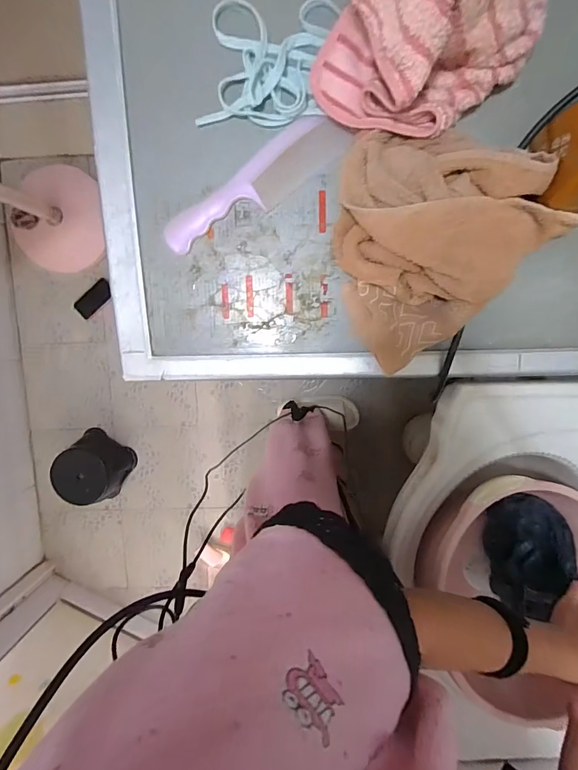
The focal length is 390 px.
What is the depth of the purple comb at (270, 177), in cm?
38.2
